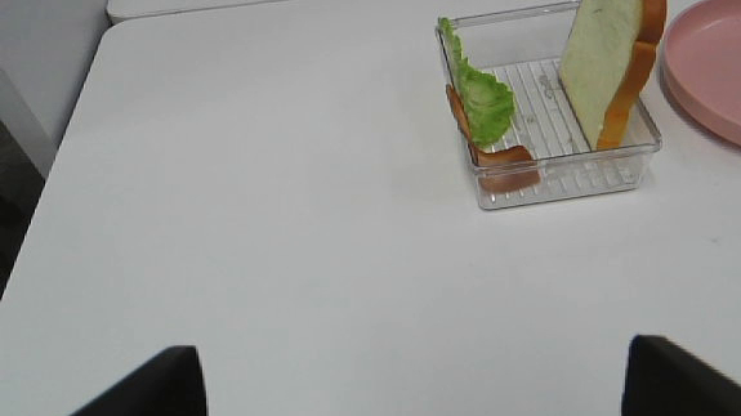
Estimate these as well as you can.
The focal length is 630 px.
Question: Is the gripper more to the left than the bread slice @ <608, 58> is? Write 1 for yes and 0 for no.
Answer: 1

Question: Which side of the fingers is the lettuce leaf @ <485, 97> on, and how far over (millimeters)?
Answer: right 64

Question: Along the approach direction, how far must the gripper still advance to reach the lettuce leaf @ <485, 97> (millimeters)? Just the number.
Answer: 391

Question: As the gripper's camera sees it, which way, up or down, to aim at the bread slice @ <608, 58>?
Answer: up

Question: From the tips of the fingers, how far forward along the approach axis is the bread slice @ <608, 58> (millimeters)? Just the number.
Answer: 370

